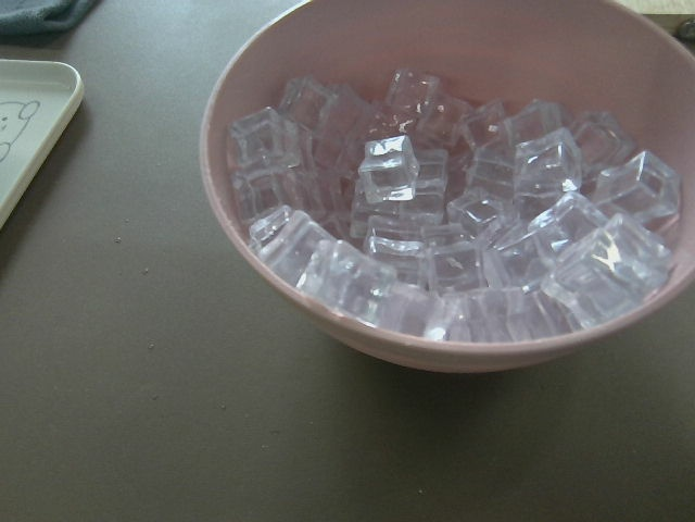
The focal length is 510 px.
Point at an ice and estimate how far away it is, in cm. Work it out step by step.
Location: (643, 187)
Endpoints: (624, 164), (651, 220)
Apparent span = sqrt((651 - 624)^2 + (220 - 164)^2) = 62 px
Real span: about 2.6 cm
Depth = focal length * real span / apparent span = 510 * 2.6 / 62 = 21.4 cm
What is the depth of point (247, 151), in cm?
20.7
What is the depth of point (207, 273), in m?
0.277
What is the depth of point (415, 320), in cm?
16.7
